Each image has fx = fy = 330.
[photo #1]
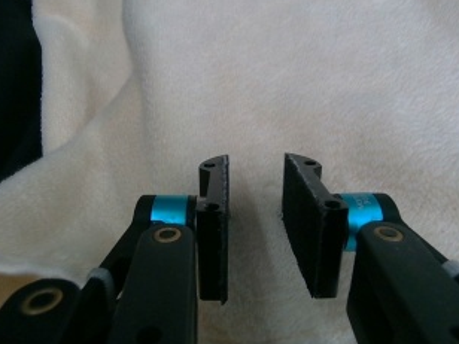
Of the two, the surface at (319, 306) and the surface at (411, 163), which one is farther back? surface at (411, 163)
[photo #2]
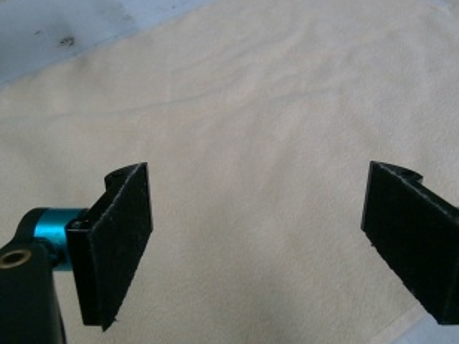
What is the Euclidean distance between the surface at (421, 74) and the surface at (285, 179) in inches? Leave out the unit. 5.9
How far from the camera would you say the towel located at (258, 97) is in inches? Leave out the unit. 10.4
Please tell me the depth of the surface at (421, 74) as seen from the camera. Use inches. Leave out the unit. 10.2
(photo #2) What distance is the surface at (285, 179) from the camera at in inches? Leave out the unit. 8.5
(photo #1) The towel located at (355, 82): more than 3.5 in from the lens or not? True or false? True
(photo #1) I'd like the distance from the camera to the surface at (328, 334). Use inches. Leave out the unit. 4.0
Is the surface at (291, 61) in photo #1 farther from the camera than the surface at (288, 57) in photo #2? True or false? False
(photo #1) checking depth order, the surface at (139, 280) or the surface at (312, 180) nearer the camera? surface at (139, 280)
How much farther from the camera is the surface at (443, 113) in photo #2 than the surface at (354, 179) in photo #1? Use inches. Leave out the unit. 4.1
